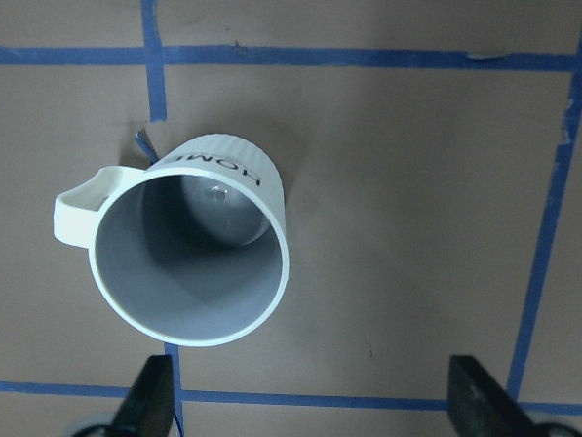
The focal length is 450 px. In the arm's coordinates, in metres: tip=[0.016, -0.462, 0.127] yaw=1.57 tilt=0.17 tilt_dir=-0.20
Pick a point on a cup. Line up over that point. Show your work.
Cup: at (193, 251)
Going straight down, the gripper lands at: (299, 236)
Gap right in the image: about -0.067 m
Gap up in the image: about -0.004 m
Image right, in the arm's axes = (cos(yaw), sin(yaw)) = (cos(1.57), sin(1.57)) = (0.001, 1.000)
Image up, in the arm's axes = (-sin(yaw), cos(yaw)) = (-1.000, 0.001)
Move = gap right * image right + gap up * image up = -0.067 * (0.001, 1.000) + (-0.004) * (-1.000, 0.001) = (0.004, -0.067) m
Goal = tip + move = (0.016, -0.462) + (0.004, -0.067) = (0.020, -0.529) m
Length of the move = sqrt(0.004^2 + (-0.067)^2) = 0.067 m
Lined up before the move (within 0.02 m)? 0.067 >= 0.02, so no
